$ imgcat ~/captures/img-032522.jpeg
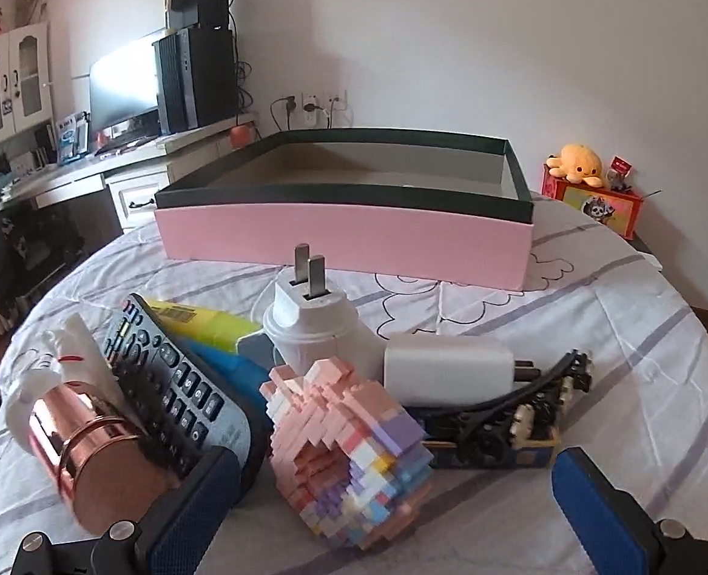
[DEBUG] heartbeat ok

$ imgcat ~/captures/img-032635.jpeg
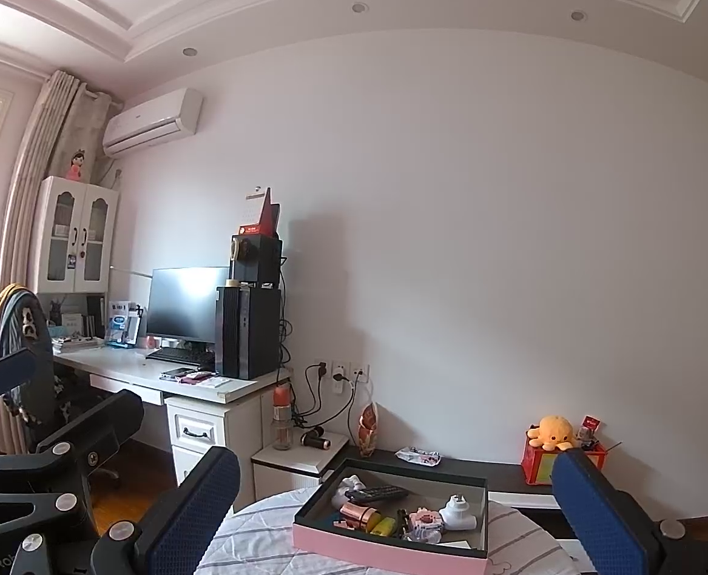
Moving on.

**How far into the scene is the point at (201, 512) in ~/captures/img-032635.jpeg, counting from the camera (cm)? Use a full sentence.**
The point at (201, 512) in ~/captures/img-032635.jpeg lies at roughly 8.2 cm from the camera.

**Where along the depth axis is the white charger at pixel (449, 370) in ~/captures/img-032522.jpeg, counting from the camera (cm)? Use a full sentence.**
Relative to the camera, the white charger at pixel (449, 370) in ~/captures/img-032522.jpeg sits at a depth of 13.3 cm.

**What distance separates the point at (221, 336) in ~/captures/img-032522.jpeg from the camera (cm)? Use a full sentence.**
From the look of it, the point at (221, 336) in ~/captures/img-032522.jpeg is 17.7 cm from the camera.

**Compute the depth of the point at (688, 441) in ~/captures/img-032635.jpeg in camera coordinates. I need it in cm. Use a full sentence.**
The distance from the camera to the point at (688, 441) in ~/captures/img-032635.jpeg comes out to 115.3 cm.

